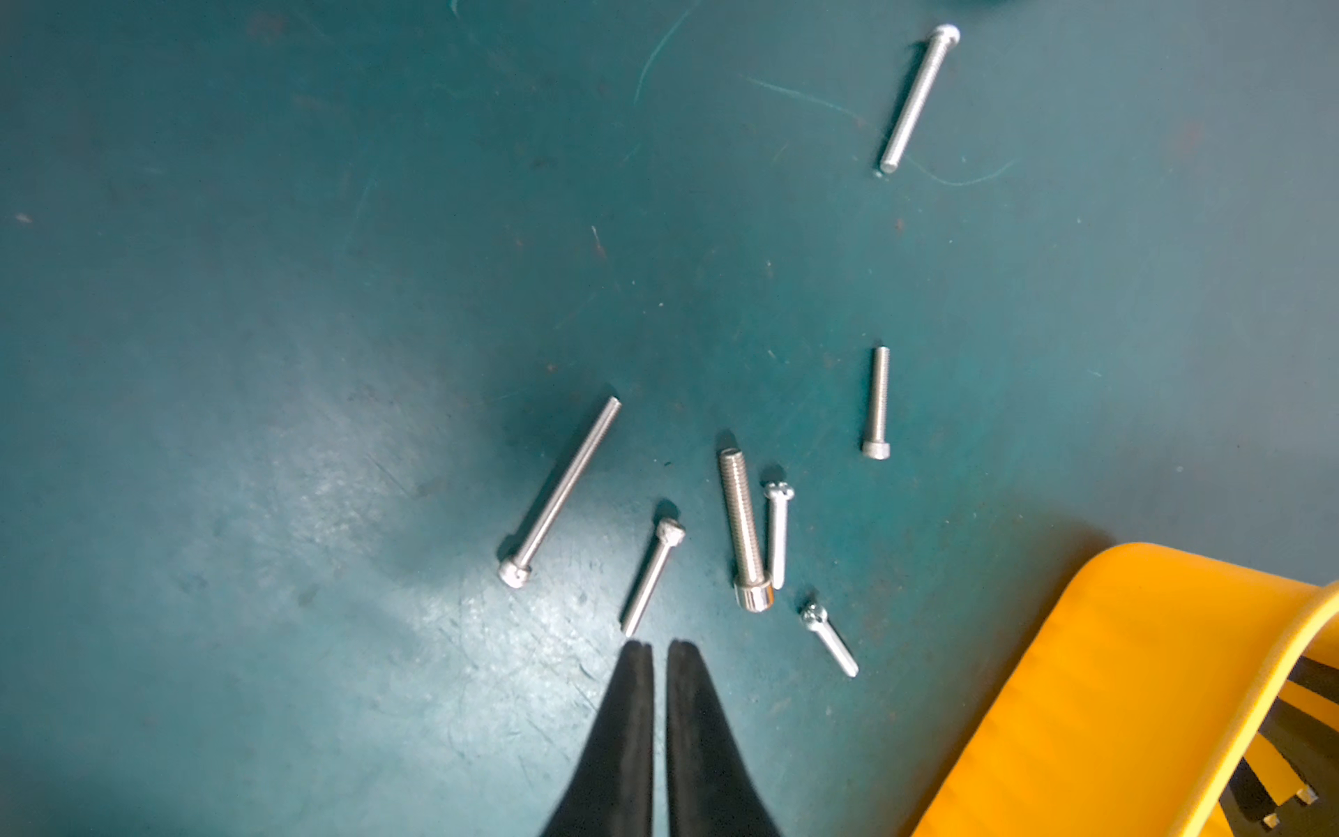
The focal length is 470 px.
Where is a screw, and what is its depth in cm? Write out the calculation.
Location: (755, 594)
Edges: (723, 450), (759, 612)
Apparent size = √((759 - 723)² + (612 - 450)²) = 166 px
Actual size ≈ 4.9 cm
Distance = focal length · actual size / apparent size = 470 · 4.9 / 166 = 13.9 cm
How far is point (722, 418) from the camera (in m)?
0.143
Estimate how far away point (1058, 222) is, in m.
0.174
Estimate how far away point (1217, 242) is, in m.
0.203
